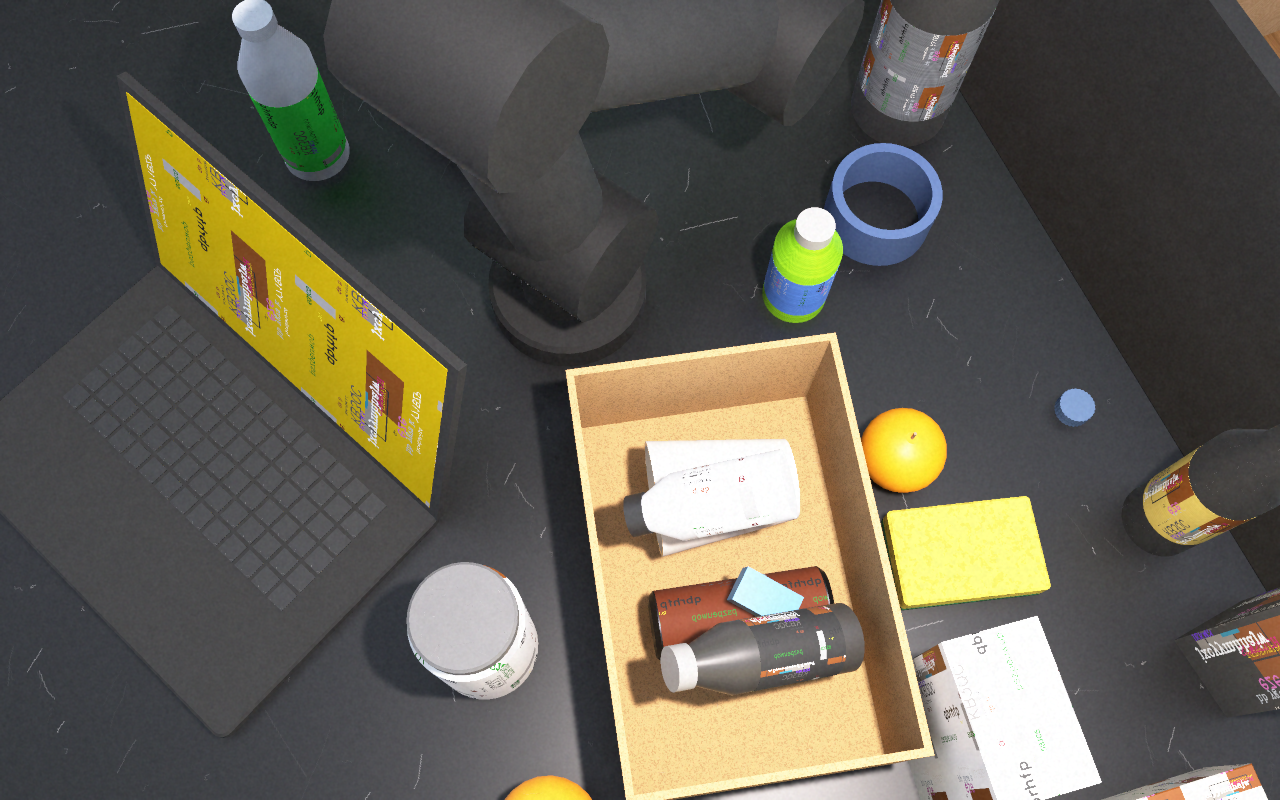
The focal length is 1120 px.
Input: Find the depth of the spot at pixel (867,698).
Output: Close to 84.8 cm.
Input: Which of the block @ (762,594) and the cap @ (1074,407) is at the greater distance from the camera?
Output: The cap, I'd say.
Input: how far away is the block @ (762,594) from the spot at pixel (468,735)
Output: Straight line: 24.6 cm.
